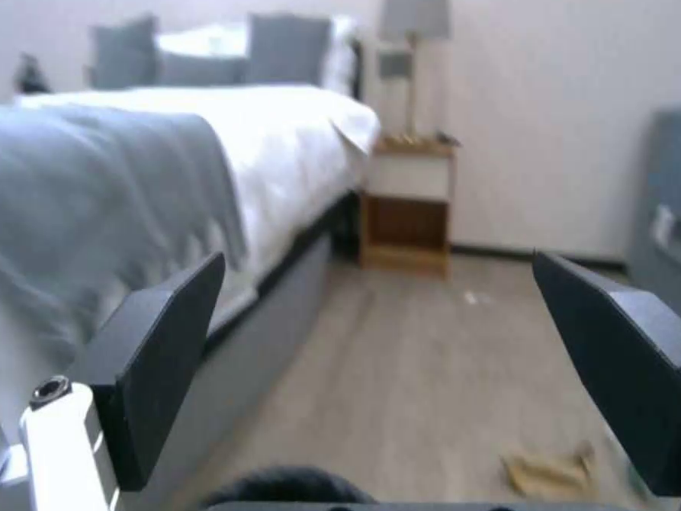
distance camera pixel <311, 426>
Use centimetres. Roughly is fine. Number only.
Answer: 91
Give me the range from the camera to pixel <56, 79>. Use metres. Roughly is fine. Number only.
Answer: 2.46
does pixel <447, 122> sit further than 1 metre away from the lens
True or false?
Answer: True
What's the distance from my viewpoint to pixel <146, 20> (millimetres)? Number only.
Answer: 1910
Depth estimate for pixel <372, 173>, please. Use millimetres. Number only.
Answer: 1665
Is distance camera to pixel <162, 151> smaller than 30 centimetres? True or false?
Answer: False
